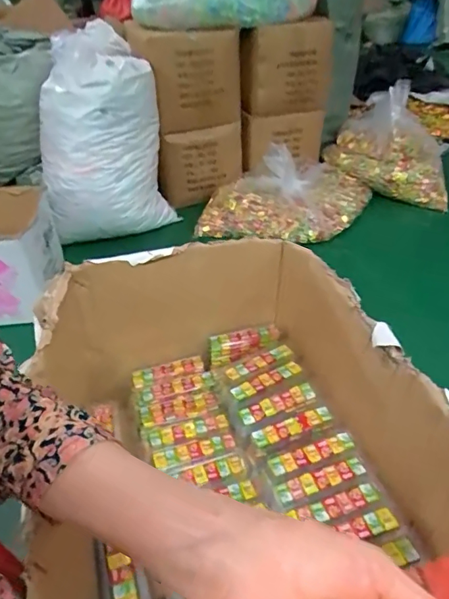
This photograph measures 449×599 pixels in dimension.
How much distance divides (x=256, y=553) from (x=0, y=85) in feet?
6.16

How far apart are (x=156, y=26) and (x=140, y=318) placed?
1.20 m

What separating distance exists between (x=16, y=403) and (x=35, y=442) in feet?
0.11

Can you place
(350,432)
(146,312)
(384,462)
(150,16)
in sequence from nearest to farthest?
(384,462) < (350,432) < (146,312) < (150,16)

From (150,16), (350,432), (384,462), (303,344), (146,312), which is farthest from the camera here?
(150,16)

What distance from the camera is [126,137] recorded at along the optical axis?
1730 mm

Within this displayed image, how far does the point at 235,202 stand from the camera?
1920 millimetres

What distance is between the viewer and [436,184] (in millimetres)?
2337

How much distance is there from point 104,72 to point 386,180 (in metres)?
1.28

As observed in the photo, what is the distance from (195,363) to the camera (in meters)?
0.82

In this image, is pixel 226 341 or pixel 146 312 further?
pixel 146 312

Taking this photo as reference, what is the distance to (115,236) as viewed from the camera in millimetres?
1836

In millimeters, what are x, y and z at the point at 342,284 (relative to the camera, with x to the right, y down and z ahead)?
(165, -22, 673)

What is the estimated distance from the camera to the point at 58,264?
1692mm

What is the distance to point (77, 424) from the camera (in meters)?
0.32

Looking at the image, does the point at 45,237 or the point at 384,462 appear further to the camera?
the point at 45,237

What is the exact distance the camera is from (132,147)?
5.817 feet

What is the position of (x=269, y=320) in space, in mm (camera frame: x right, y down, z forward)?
(80, 37, 844)

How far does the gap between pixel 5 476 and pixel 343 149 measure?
220.5cm

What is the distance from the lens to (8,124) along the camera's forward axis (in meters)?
1.66

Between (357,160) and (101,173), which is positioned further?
(357,160)

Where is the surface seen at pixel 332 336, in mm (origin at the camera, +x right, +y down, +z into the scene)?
(159, 55, 707)

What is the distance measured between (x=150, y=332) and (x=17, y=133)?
3.711 feet
